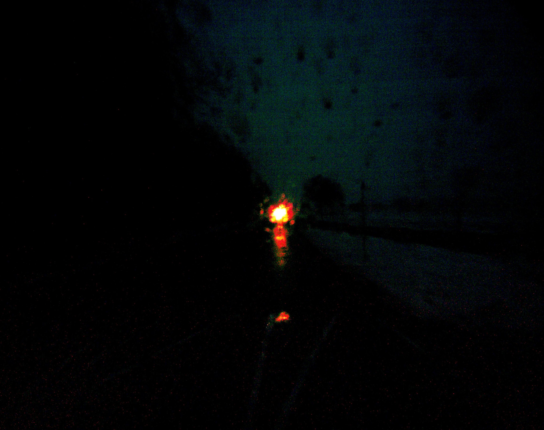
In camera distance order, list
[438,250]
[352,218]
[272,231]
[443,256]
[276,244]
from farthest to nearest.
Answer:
[352,218] → [272,231] → [276,244] → [438,250] → [443,256]

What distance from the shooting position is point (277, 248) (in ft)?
30.2

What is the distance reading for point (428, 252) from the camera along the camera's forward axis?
645 centimetres

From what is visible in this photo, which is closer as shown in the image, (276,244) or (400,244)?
(400,244)

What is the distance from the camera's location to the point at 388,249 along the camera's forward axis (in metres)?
7.04

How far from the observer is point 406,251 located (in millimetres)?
6568

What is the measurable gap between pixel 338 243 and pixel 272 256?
3302 millimetres

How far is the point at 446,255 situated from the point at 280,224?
2044cm

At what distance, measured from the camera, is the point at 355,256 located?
20.4 ft

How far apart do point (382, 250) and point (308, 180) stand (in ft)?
133

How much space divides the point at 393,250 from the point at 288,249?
416cm

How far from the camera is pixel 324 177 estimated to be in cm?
4609

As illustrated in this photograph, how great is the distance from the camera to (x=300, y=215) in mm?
55498

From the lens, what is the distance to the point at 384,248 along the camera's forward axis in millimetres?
7267

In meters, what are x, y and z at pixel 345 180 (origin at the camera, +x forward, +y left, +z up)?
(23.41, -8.86, 4.46)

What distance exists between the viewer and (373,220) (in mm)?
23213

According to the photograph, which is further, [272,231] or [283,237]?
[272,231]

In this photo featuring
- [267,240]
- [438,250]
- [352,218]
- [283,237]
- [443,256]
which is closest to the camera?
[443,256]

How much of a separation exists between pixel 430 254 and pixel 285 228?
49.8ft

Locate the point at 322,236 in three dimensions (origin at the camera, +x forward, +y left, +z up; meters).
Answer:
(11.19, -2.88, -1.16)

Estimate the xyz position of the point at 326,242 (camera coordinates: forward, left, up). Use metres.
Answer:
(9.41, -2.64, -1.24)

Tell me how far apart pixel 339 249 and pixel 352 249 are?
48cm

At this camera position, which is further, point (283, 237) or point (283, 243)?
point (283, 237)
